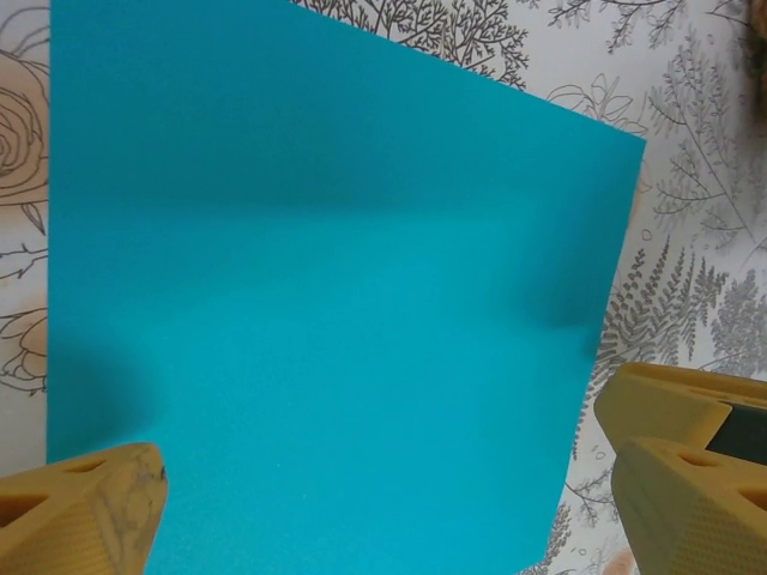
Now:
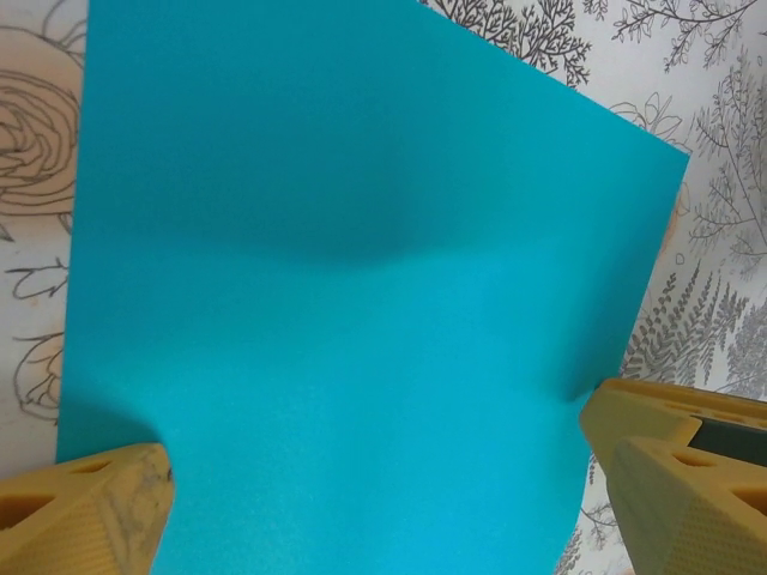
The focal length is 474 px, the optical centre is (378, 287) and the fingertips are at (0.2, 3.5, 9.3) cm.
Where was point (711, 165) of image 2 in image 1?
[670, 142]
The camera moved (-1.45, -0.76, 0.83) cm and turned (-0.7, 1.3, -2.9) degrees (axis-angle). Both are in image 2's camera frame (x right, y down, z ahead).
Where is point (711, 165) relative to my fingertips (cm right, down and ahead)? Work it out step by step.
Match in image 1: (670, 142)
Lens distortion: small
Without the rotation = (670, 142) rotated by (0.7, -1.3, 2.9) degrees = (663, 152)
Parallax in x = 663 - 711 = -48 px
Pixels from centre = 663 - 378 = 285 px
Depth = (focal length * move right - pixels from centre * move ahead) / parallax = (474 * (-1.45) - 285 * 0.83) / (-48) = (-687.3 - 236.55) / (-48) = -923.85 / (-48) = 19.2 cm
Right of the camera ≈ 13.7 cm
Down from the camera ≈ -5.0 cm
From the fingertips = (right, down, depth) - fingertips = (13.7, -5.0, 19.2) - (0.2, 3.5, 9.3) = (13.5, -8.5, 9.9) cm
If I closed now, would that point be between the fingertips? no
